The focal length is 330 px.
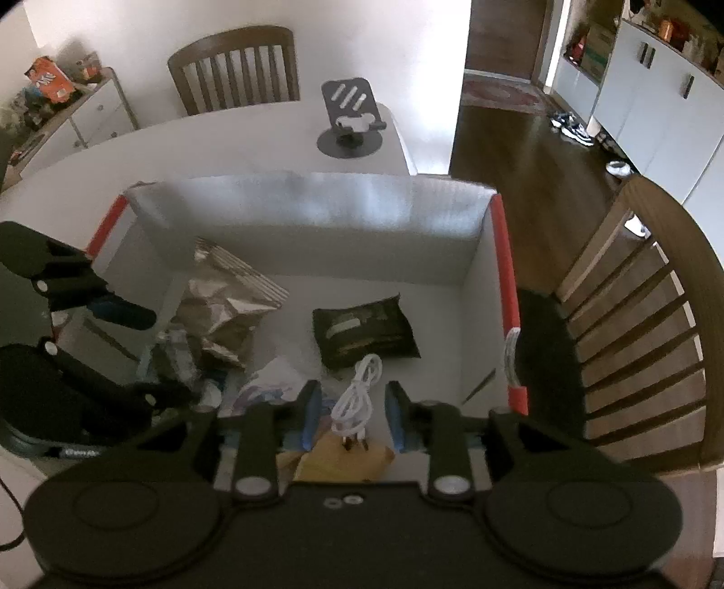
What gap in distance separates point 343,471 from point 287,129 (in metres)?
0.41

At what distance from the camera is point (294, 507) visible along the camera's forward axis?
0.166ft

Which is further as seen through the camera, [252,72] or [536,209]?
[536,209]

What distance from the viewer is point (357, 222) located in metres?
0.21

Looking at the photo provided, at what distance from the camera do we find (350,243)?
0.22 m

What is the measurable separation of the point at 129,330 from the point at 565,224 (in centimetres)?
161.5

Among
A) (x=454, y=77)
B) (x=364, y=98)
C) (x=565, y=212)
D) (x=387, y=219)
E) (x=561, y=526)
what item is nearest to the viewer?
(x=561, y=526)

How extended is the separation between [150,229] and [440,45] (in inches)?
30.90

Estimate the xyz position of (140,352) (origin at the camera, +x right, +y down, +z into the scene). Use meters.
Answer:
(-0.165, 0.035, 0.229)

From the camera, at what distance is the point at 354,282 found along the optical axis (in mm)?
253

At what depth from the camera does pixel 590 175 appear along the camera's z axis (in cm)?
140.9

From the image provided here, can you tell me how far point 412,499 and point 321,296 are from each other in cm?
20.4

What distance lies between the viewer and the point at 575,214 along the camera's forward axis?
1298 millimetres

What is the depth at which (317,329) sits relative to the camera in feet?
0.73

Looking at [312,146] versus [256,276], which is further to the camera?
[312,146]

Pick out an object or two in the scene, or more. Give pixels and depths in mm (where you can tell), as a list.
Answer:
- grey phone stand [350,123]: 297 mm
- coiled white cable [358,394]

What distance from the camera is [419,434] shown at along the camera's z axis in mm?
89

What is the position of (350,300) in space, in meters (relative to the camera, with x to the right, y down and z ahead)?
(0.000, -0.006, 0.247)
